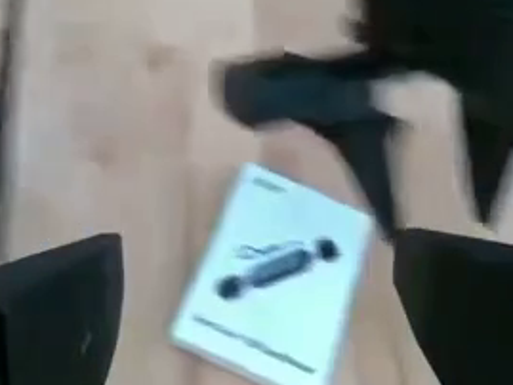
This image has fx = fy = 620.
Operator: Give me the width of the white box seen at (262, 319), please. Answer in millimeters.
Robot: 84 mm.
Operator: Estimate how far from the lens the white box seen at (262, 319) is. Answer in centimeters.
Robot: 32.8 cm.
